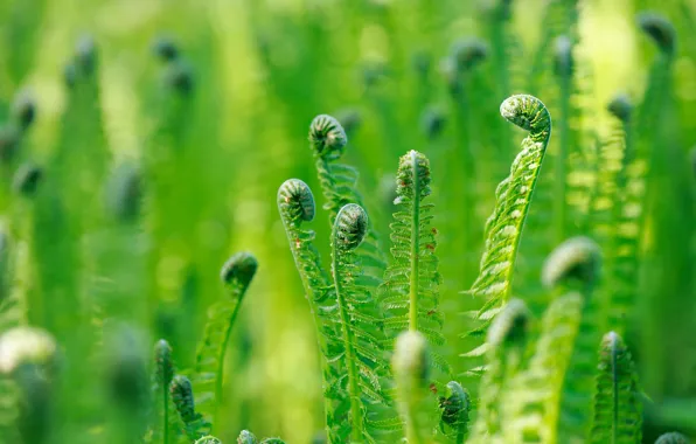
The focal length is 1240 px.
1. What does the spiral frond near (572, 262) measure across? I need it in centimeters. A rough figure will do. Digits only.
4
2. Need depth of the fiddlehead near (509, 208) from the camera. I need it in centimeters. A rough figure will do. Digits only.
94
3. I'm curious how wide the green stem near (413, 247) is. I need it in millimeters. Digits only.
5
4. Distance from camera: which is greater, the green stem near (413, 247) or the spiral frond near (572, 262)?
green stem
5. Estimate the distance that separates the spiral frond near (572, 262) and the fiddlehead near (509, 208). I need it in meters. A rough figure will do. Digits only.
0.14
